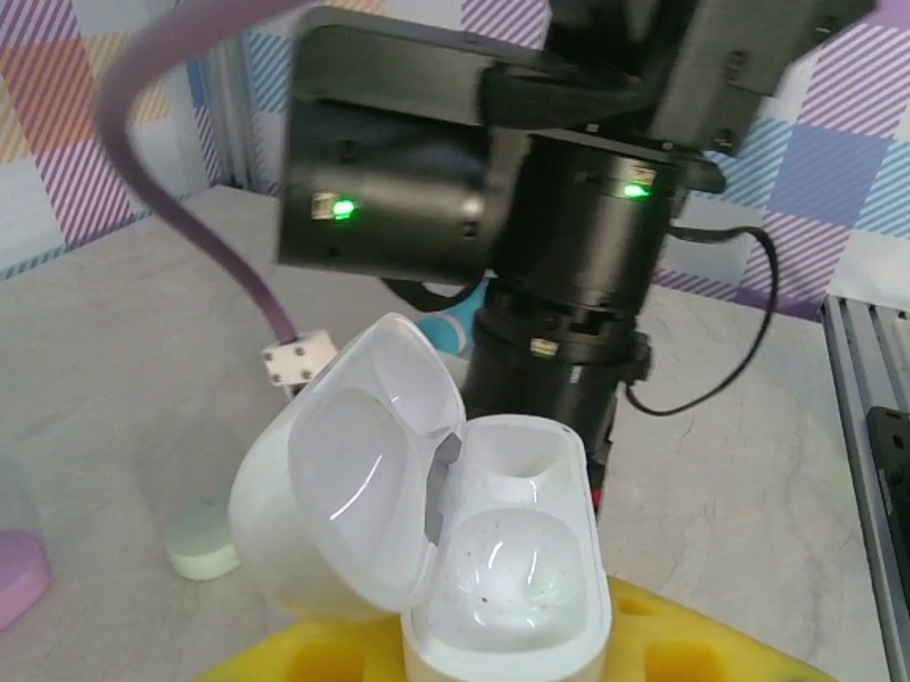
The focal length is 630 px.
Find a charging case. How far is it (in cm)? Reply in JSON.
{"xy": [379, 504], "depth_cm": 6.3}
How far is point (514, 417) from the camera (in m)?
0.101
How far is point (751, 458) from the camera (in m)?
0.443
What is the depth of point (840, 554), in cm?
37.9
